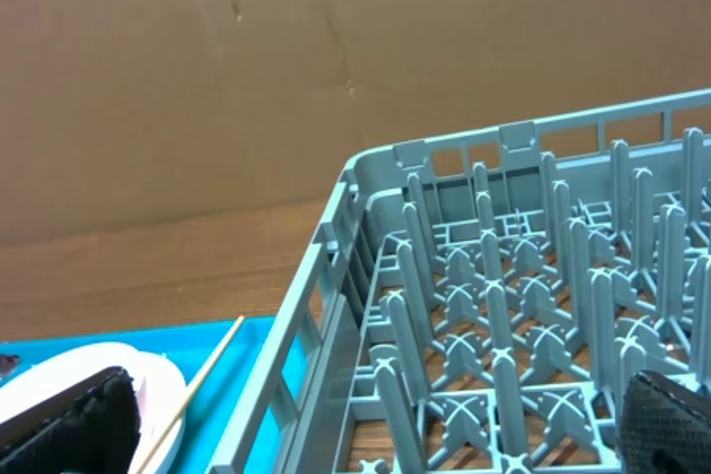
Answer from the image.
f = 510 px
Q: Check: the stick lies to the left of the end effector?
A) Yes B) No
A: A
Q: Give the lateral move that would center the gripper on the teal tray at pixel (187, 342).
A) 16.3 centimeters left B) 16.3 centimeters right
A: A
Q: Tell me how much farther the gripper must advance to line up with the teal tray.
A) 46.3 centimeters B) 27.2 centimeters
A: B
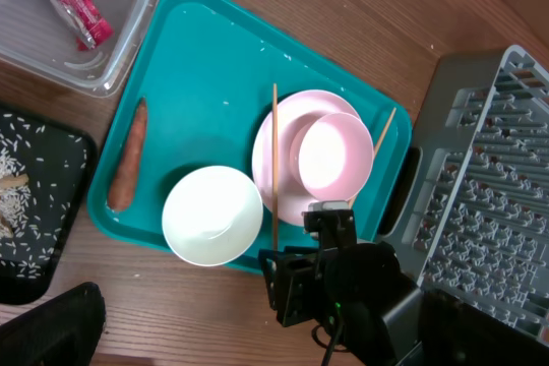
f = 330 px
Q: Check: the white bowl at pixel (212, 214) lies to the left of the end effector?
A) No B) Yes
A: B
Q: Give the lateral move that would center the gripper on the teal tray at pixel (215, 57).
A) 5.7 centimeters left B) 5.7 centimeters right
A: A
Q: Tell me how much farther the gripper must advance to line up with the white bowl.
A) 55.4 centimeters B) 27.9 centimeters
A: B
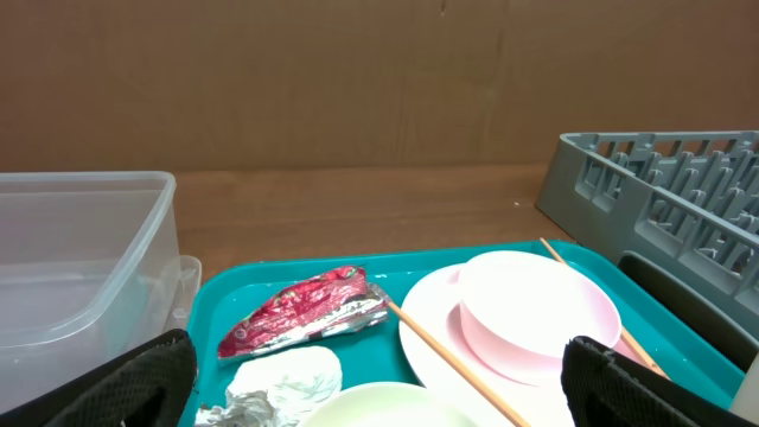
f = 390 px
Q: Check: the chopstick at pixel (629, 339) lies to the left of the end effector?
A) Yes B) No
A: B
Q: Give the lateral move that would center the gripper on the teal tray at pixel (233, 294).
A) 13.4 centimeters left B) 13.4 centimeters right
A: A
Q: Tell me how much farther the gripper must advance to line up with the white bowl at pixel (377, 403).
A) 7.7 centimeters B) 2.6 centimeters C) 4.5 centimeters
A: A
